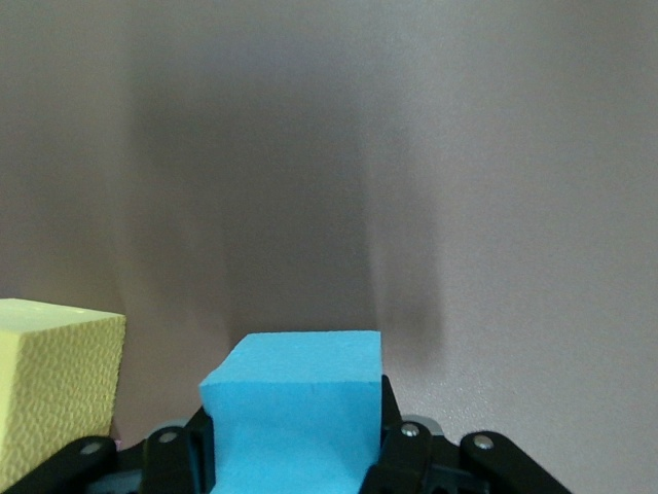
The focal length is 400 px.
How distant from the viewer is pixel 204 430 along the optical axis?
4.59 inches

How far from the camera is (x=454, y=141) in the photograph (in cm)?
18.5

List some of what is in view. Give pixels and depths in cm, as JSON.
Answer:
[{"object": "yellow cube", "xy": [57, 386], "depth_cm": 15.4}, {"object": "blue block", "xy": [292, 412], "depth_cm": 11.4}]

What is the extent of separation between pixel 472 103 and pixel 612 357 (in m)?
0.129

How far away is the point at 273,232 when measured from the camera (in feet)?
0.626

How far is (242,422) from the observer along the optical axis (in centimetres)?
11.6

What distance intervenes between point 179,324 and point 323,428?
4.21 inches

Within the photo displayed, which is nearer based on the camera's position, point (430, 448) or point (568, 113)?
point (430, 448)

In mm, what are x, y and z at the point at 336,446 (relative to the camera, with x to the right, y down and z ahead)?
(2, 57, 114)

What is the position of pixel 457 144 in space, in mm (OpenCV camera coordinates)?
(59, -48, 185)

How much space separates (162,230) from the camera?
0.645 feet

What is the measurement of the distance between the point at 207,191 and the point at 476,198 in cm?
12.9

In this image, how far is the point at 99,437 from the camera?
0.107 metres

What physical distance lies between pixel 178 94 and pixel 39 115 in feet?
0.253

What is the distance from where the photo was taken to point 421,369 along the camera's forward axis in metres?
0.180

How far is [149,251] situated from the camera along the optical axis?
19.7 cm

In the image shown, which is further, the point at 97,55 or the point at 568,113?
the point at 97,55

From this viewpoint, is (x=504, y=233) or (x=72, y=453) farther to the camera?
(x=504, y=233)
